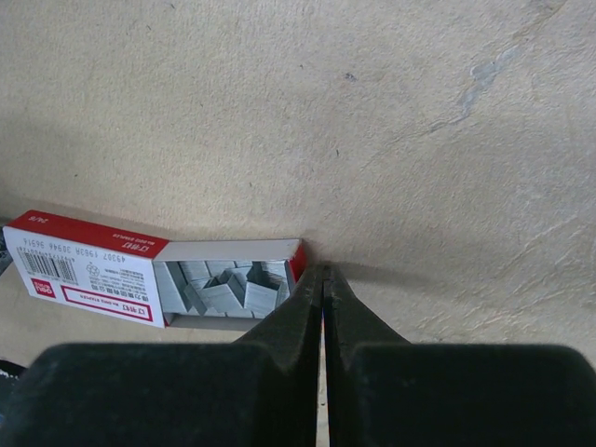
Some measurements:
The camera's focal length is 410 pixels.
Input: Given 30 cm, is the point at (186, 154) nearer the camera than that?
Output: Yep
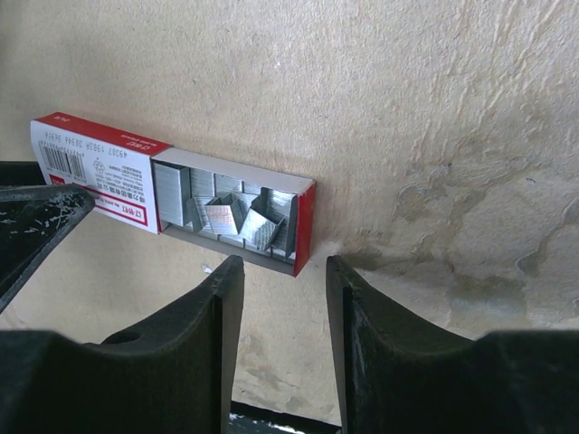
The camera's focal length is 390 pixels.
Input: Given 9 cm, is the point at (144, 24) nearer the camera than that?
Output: Nope
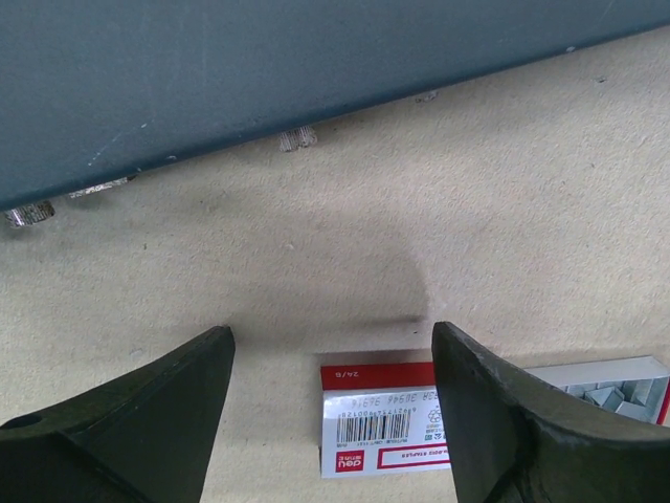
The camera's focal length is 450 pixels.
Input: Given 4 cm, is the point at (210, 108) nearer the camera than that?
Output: Nope
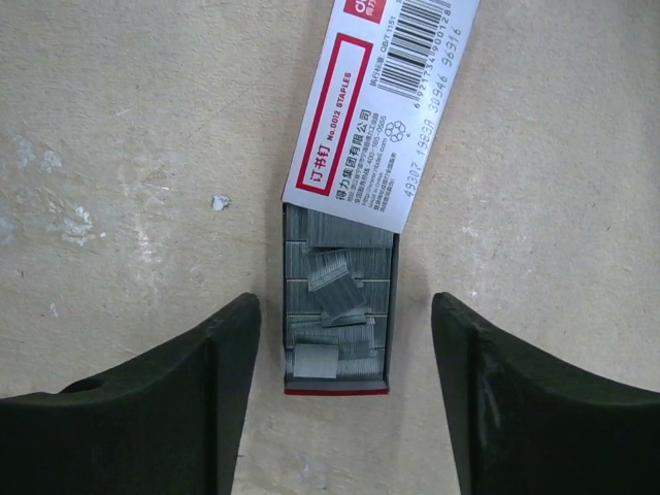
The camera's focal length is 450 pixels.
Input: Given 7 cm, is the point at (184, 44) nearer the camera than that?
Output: Nope
